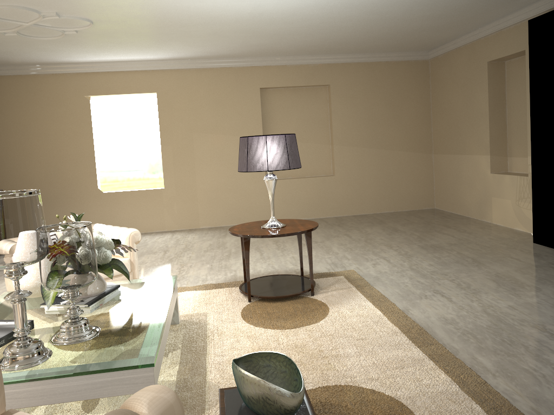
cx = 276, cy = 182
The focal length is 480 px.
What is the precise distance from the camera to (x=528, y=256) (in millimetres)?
4212

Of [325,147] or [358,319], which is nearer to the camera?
[358,319]

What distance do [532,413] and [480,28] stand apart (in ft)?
16.2

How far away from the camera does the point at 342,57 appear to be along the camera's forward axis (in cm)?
694

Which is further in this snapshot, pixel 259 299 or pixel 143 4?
pixel 143 4

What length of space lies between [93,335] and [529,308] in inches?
99.9

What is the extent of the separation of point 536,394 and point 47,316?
22.1 ft

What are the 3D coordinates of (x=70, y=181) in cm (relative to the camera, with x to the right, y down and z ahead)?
(-283, 0, 656)

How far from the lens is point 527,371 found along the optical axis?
221cm

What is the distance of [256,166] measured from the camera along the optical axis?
11.0 ft

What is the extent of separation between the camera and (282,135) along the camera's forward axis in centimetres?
337

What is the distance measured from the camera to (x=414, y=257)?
4.42 meters

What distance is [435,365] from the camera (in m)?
2.31

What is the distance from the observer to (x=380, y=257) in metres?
4.51

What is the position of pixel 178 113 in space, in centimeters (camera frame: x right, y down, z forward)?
(-138, -95, 670)

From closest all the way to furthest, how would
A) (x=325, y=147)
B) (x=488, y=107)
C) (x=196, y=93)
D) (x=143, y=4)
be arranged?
(x=143, y=4) < (x=488, y=107) < (x=196, y=93) < (x=325, y=147)

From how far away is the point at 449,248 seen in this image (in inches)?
184

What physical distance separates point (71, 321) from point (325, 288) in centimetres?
196

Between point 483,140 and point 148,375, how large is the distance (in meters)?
5.22

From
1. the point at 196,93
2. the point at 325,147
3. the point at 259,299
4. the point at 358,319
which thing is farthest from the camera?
the point at 325,147

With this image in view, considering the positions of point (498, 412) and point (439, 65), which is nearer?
point (498, 412)

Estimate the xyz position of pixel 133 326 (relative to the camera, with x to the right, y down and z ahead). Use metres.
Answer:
(-1.92, 1.95, 6.43)

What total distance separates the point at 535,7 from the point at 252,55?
3473 mm
